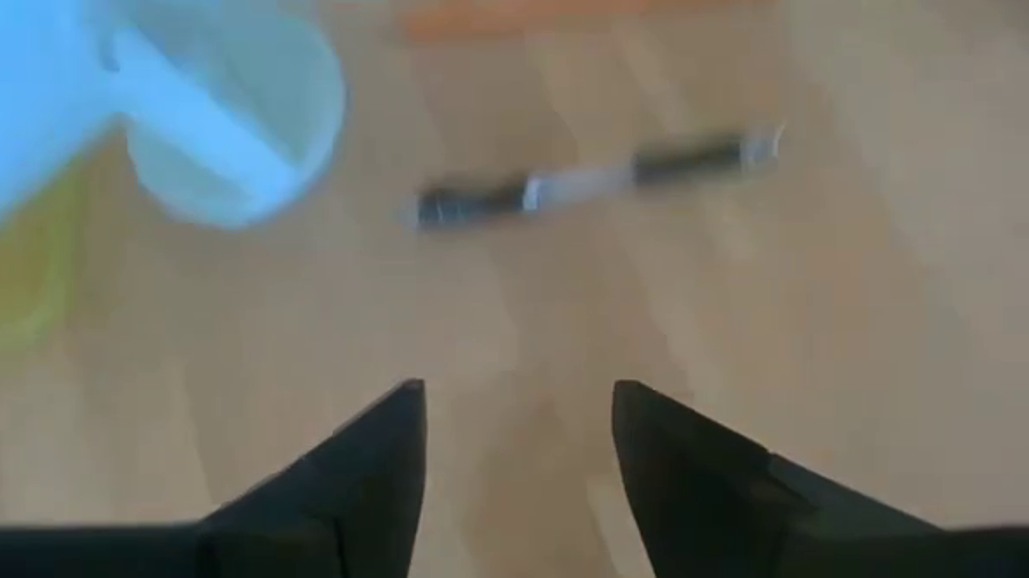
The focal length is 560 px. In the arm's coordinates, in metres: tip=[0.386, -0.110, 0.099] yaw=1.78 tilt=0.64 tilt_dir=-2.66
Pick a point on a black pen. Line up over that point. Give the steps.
Black pen: pixel (592, 180)
Where the gripper would land: (553, 430)
Error right in the picture ~ 0.018 m
Error up in the picture ~ 0.096 m
Picture right, in the arm's axes = (cos(yaw), sin(yaw)) = (cos(1.78), sin(1.78)) = (-0.208, 0.978)
Picture up, in the arm's axes = (-sin(yaw), cos(yaw)) = (-0.978, -0.208)
Move = error right * picture right + error up * picture up = 0.018 * (-0.208, 0.978) + 0.096 * (-0.978, -0.208) = (-0.098, -0.002) m
Goal = tip + move = (0.386, -0.110) + (-0.098, -0.002) = (0.288, -0.112) m
Length of the move = sqrt((-0.098)**2 + (-0.002)**2) = 0.098 m
Lined up before moving (within 0.02 m)? 0.098 >= 0.02, so no
